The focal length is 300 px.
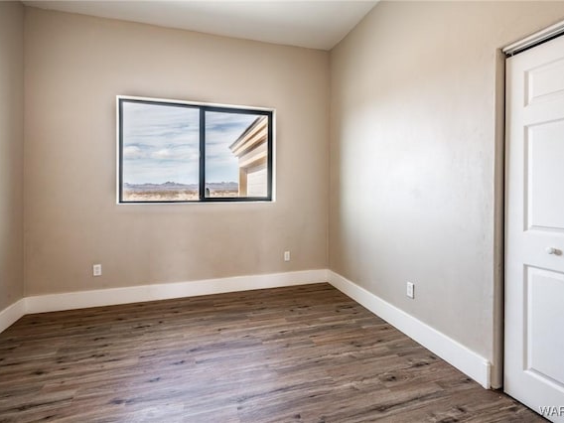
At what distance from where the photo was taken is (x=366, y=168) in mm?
3146

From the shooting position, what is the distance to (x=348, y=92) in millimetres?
3478

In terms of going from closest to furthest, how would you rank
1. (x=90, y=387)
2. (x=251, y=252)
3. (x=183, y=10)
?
(x=90, y=387) → (x=183, y=10) → (x=251, y=252)

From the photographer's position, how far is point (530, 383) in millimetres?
1693

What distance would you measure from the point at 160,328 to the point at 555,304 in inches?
109

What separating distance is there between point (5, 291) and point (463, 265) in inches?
146

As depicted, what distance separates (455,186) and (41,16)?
4.02m

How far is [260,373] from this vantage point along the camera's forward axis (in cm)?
197

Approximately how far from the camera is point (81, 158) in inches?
119

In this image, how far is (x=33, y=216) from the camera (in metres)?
2.91

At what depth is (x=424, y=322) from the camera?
2.39m

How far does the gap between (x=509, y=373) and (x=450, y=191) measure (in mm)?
1168

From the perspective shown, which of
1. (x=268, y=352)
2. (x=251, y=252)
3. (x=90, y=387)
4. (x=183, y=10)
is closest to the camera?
(x=90, y=387)

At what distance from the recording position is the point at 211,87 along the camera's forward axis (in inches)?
135

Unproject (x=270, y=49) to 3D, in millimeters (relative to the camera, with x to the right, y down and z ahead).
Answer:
(-141, -1972, 3650)

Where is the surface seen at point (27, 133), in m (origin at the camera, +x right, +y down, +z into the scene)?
(-2.47, -0.76, 2.87)

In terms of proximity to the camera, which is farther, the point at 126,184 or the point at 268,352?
the point at 126,184

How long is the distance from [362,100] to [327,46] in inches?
42.5

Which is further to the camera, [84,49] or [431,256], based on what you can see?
[84,49]

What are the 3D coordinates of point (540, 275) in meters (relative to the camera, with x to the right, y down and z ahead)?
(1.40, 0.35, 1.65)

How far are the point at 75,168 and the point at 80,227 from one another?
609 mm

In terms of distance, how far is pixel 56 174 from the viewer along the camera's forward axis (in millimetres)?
2964
